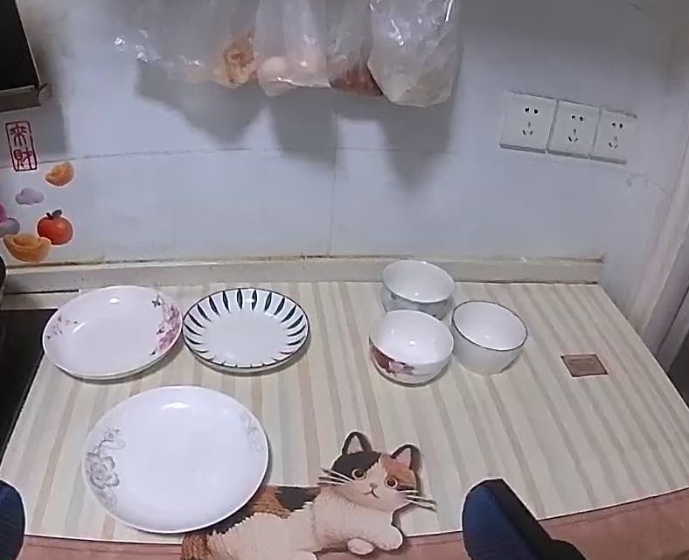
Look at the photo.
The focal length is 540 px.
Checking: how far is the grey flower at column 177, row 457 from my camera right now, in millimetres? 565 mm.
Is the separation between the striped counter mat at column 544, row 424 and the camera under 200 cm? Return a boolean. True
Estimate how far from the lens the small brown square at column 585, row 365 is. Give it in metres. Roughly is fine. 0.78 m.
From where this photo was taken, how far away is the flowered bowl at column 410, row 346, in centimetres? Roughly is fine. 72 cm.
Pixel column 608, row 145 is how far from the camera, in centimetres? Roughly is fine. 83 cm.
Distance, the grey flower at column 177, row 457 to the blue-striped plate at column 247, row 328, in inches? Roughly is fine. 10 in.
